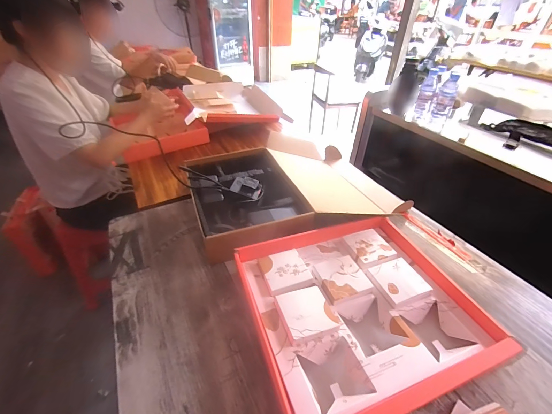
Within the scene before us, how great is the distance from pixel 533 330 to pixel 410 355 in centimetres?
28.5

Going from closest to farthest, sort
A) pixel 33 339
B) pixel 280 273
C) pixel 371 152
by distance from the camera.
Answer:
pixel 280 273 → pixel 33 339 → pixel 371 152

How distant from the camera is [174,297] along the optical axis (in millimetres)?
550

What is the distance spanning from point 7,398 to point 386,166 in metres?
2.703

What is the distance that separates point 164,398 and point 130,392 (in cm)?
5.4

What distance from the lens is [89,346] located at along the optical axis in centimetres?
115.6

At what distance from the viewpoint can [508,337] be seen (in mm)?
418

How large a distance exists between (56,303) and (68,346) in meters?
0.253

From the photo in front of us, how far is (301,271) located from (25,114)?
98.0cm

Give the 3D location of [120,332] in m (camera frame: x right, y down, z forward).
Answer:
(-0.283, 0.228, 0.486)

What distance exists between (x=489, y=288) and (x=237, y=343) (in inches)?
21.17

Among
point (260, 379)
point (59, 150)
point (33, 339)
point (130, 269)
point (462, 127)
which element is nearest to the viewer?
point (260, 379)

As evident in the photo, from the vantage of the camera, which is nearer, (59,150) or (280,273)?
(280,273)

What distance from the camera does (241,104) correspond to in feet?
4.458

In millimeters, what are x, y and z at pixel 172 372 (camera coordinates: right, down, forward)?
(-168, 269, 434)

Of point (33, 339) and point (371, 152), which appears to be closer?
point (33, 339)

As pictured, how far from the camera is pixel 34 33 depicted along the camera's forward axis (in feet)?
2.883

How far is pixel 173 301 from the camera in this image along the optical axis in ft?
1.774

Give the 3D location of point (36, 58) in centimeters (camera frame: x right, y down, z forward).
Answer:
(-81.3, -50.5, 91.0)

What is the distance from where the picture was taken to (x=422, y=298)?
19.57 inches

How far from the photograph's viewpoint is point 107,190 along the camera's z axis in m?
1.123

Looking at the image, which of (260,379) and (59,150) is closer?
(260,379)

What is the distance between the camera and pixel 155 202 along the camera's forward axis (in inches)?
32.49
